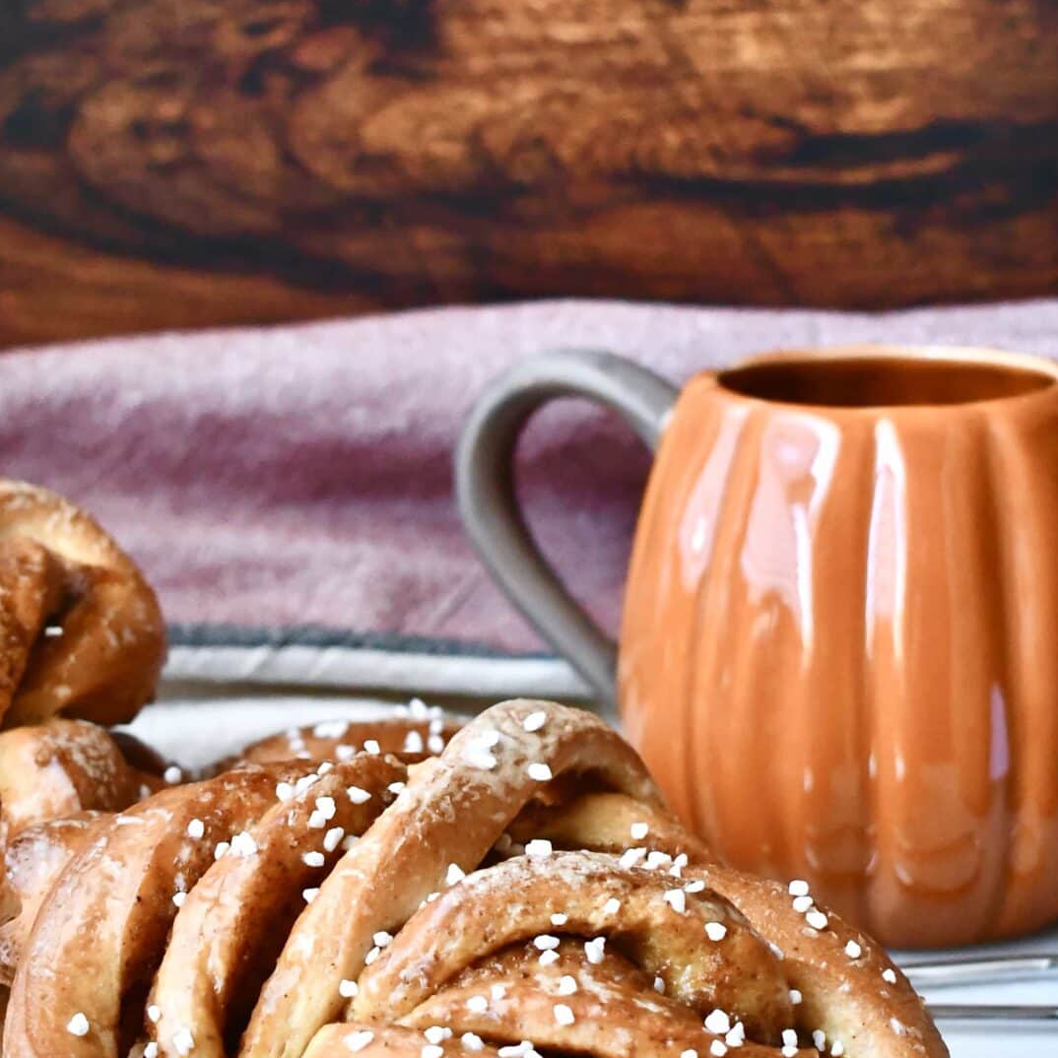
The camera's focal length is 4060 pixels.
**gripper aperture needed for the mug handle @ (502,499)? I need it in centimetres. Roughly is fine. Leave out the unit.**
4

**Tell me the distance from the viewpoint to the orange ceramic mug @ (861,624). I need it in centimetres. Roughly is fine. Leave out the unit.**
68

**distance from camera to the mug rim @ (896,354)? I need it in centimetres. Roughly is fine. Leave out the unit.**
73

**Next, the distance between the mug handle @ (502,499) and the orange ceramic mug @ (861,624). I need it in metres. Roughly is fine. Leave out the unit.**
0.10

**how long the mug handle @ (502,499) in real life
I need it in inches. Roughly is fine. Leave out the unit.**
3

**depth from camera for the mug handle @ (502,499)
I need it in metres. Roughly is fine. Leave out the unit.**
0.75

